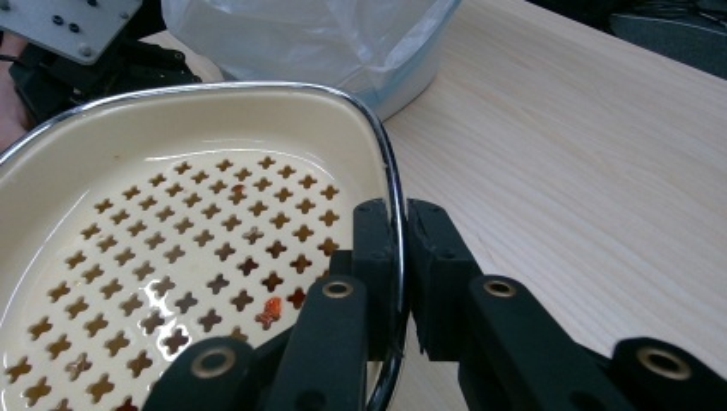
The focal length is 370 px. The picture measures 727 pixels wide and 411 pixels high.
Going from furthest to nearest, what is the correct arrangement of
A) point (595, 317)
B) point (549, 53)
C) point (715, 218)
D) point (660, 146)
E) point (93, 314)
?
point (549, 53), point (660, 146), point (715, 218), point (595, 317), point (93, 314)

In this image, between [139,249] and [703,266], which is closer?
[139,249]

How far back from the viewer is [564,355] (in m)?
0.055

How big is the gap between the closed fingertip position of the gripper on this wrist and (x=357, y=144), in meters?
0.041

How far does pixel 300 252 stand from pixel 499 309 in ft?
0.239

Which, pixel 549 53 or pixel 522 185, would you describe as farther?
pixel 549 53

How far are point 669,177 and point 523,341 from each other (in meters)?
0.298

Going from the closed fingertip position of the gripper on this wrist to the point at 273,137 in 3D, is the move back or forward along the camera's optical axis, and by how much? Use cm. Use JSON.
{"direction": "forward", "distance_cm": 5.2}

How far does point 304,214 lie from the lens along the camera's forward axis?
0.452 ft

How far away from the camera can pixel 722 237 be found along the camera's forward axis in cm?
24.0

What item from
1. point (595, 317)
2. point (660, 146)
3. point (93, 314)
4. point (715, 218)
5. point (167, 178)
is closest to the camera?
point (93, 314)

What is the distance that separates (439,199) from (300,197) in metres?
0.149

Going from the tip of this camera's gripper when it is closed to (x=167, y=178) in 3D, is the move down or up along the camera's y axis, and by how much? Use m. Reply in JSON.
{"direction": "up", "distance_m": 0.020}

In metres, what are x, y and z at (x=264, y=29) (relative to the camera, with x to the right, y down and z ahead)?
(-0.057, -0.104, 0.217)

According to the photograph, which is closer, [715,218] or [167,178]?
[167,178]

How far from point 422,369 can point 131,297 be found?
15.0cm

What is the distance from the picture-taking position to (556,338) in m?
0.059

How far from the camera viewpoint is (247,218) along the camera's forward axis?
137 mm

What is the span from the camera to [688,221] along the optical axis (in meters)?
0.249

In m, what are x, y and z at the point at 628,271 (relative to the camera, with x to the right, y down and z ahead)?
(0.165, 0.040, 0.229)

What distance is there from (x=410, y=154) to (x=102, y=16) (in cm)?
21.6

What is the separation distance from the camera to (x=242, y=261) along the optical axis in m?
0.122

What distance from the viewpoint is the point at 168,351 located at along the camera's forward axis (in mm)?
97

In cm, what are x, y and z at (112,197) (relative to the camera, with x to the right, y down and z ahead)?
(-10.0, -0.4, 14.8)

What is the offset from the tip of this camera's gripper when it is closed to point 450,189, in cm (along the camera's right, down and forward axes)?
(5.6, -2.1, 16.4)

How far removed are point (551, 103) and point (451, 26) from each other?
0.159 metres

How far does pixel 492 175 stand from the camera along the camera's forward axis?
0.282m
